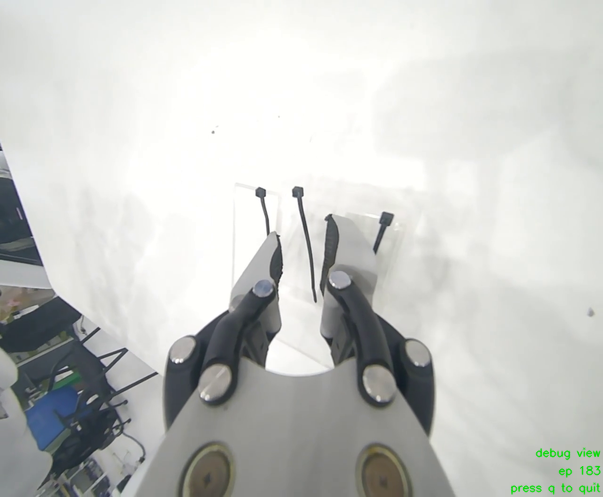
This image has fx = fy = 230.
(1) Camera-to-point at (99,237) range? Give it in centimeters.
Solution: 31 centimetres
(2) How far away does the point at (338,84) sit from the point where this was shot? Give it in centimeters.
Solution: 11 centimetres
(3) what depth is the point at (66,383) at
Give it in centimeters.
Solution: 215 centimetres
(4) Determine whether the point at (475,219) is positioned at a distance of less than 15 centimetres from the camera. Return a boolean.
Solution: true
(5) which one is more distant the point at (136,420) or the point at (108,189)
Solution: the point at (136,420)
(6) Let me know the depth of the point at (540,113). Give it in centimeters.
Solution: 9 centimetres
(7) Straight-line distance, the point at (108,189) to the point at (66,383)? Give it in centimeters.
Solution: 334 centimetres
